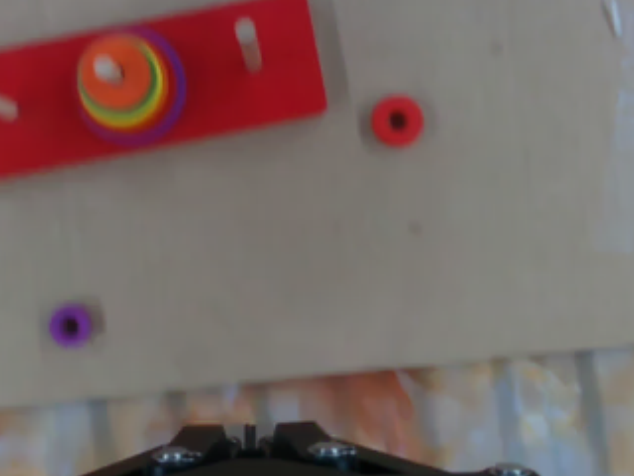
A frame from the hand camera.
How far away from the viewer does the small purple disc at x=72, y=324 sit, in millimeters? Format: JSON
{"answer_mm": 432}
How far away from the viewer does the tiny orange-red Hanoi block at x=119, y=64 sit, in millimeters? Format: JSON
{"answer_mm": 371}
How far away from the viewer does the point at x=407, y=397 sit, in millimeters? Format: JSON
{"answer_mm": 449}
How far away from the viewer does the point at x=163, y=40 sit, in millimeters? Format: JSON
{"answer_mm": 410}
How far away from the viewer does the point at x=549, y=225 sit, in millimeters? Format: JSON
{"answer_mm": 441}
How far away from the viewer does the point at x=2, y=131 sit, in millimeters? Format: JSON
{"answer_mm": 416}
